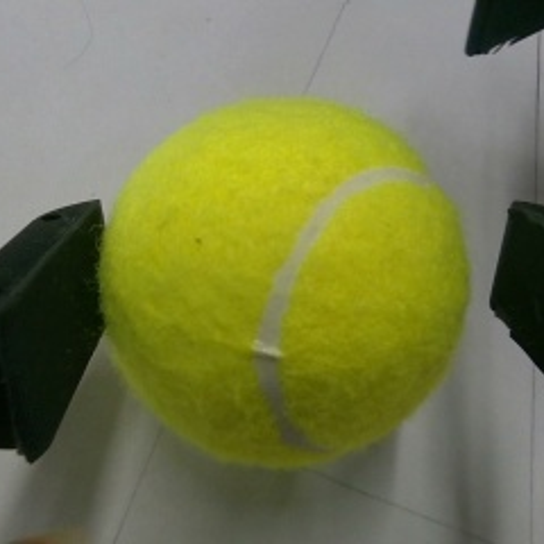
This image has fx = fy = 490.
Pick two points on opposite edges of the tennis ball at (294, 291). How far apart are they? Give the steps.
Actual span ≈ 5.4 cm
Endpoints: (154, 151), (412, 409)
Apparent span = √((412 - 154)² + (409 - 151)²) = 365 px
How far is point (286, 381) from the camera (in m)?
0.064
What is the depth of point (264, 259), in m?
0.063
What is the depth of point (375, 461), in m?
0.116
